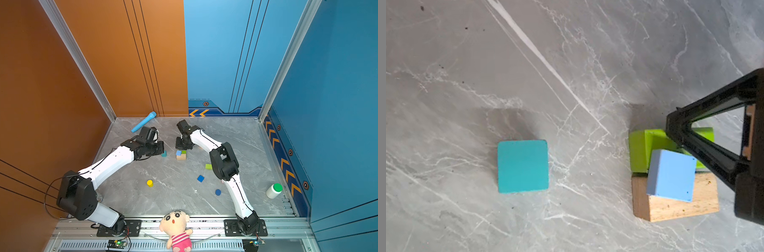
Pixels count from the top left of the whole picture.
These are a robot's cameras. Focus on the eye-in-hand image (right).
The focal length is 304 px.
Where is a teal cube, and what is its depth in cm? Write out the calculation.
Location: (523, 166)
Endpoints: (498, 167), (549, 165)
Size in pixels = sqrt((549 - 498)^2 + (167 - 165)^2) = 51 px
Actual size: about 3.0 cm
Distance from the camera = focal length * actual size / size in pixels = 304 * 3.0 / 51 = 17.9 cm
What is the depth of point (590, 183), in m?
0.232
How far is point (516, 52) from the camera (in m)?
0.222
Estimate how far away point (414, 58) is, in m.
0.199
